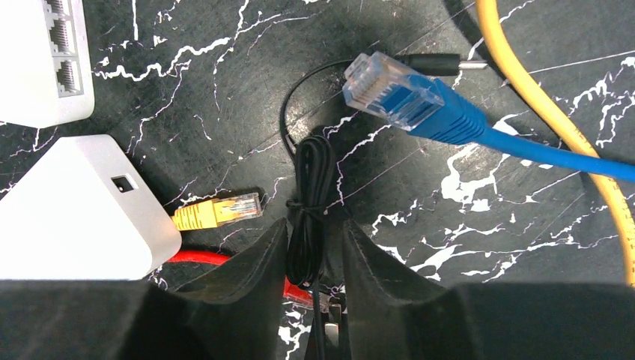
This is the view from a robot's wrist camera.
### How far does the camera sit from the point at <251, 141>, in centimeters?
Approximately 14.9 cm

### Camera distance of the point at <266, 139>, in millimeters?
Approximately 148 mm

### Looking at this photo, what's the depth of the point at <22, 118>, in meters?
Approximately 0.138 m

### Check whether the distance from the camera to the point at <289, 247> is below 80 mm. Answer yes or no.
No

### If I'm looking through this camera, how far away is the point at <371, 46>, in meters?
Approximately 0.127 m

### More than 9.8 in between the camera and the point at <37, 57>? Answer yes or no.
No

